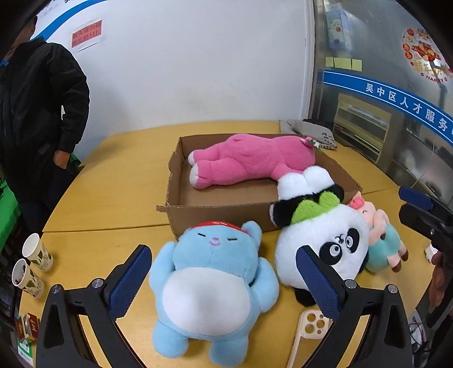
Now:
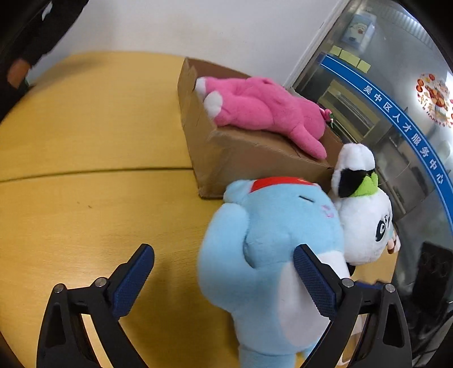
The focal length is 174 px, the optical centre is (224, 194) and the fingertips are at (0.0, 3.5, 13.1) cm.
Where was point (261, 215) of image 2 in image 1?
[175, 247]
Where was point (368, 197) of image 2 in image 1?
[309, 221]
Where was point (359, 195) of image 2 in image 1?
[298, 221]
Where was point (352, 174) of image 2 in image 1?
[286, 203]
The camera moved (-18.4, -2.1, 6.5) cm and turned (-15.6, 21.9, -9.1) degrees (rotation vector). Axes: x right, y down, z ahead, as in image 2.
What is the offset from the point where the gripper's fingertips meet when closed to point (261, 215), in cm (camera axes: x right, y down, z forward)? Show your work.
In image 1: (175, 247)
Lens distortion: small
With the camera's turn undone = (175, 247) rotated by (15.6, -21.9, 9.1) degrees = (88, 188)
Shift in x = 88 - 261 = -173 px
Pixels from centre = 88 - 224 = -136 px
Depth = (focal length * move right - pixels from centre * move ahead) / shift = (174 * (-18.4) - (-136) * 6.5) / (-173) = (-3201.6 - (-884)) / (-173) = -2317.6 / (-173) = 13.4 cm
Right of the camera ≈ 3.0 cm
Down from the camera ≈ 1.6 cm
From the fingertips = (right, down, depth) - fingertips = (3.0, 1.6, 13.4) - (0.0, 3.5, 13.1) = (3.0, -1.9, 0.3) cm
Between the fingers? maybe
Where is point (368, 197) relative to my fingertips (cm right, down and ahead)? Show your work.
In image 1: (309, 221)
Lens distortion: too large to triangulate
Depth by eye ≈ 18.1 cm
Right of the camera ≈ 20.2 cm
Down from the camera ≈ 0.4 cm
From the fingertips = (right, down, depth) - fingertips = (20.2, 0.4, 18.1) - (0.0, 3.5, 13.1) = (20.2, -3.1, 5.0) cm
Between the fingers? no
